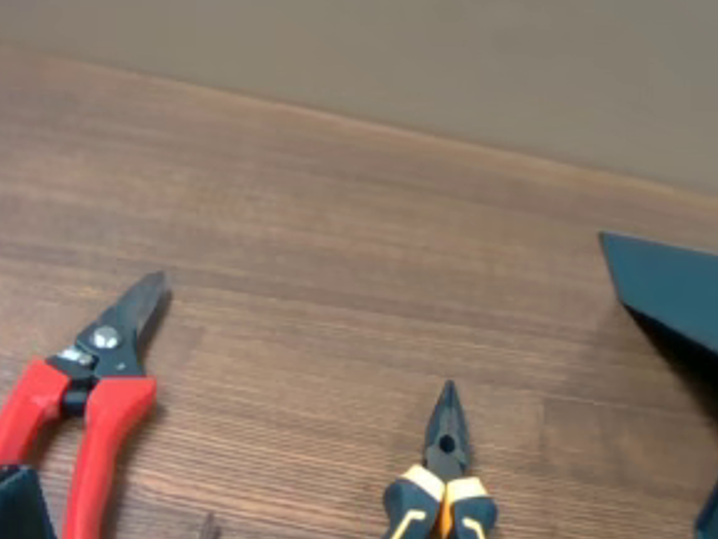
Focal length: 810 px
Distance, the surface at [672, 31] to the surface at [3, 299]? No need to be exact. 461 millimetres
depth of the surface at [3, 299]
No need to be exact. 382 millimetres
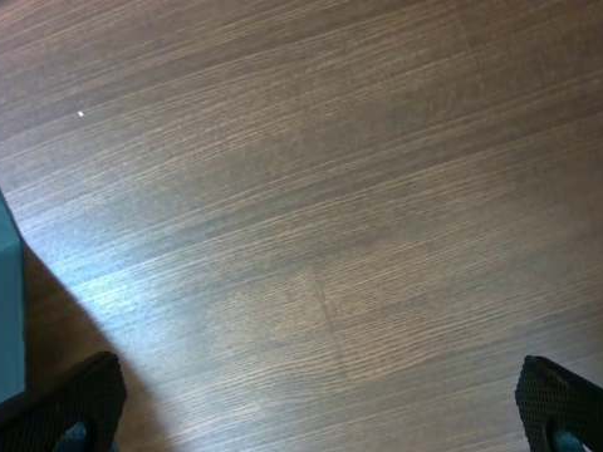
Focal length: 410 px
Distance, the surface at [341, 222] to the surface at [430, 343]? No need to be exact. 117 millimetres
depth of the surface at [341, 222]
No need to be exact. 315 millimetres
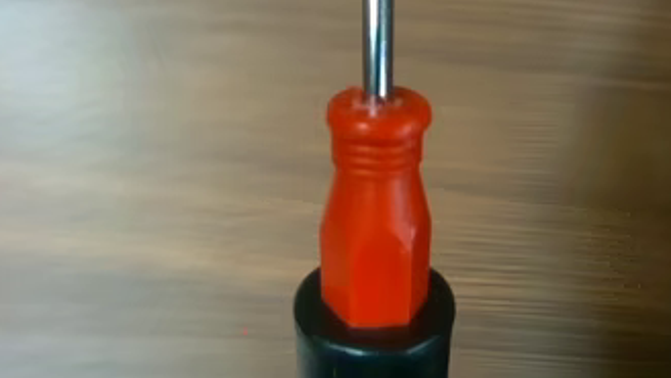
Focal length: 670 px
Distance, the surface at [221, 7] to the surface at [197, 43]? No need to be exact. 17 millimetres
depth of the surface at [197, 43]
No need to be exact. 256 millimetres
